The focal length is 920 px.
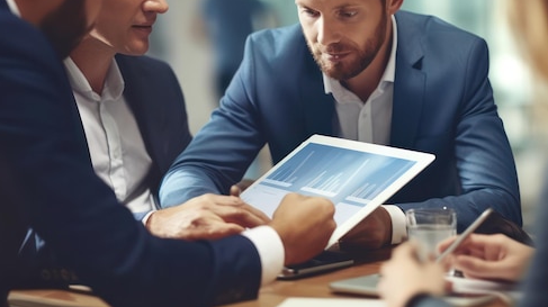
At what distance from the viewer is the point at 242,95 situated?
8.11 feet

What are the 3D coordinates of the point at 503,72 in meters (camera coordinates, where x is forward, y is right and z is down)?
(7.47, 1.87, -0.66)

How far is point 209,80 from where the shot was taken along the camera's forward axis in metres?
8.98

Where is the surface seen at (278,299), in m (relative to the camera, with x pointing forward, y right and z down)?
(1.54, 0.01, 0.24)

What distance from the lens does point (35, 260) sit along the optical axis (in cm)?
175

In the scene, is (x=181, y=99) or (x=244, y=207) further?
(x=181, y=99)

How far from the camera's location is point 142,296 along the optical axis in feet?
4.58

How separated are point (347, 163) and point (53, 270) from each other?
631 millimetres

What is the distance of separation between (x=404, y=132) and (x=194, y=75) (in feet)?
22.4

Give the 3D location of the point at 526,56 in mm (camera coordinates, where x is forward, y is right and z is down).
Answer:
(1052, 289, -111)

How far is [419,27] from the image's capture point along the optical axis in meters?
2.45

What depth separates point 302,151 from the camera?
2.03 metres

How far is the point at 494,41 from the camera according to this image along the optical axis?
752 centimetres

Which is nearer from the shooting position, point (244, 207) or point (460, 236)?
point (460, 236)

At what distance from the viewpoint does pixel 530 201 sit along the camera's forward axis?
6.74 metres

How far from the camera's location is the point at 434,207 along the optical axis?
201cm

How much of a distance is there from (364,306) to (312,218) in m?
0.28

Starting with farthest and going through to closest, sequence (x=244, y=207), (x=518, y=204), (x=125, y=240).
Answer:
(x=518, y=204) → (x=244, y=207) → (x=125, y=240)

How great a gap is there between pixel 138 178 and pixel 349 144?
69cm

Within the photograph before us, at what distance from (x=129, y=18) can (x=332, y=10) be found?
1.69 ft

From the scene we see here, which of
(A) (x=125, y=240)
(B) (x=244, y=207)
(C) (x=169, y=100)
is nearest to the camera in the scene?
(A) (x=125, y=240)

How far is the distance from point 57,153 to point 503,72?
6.52m
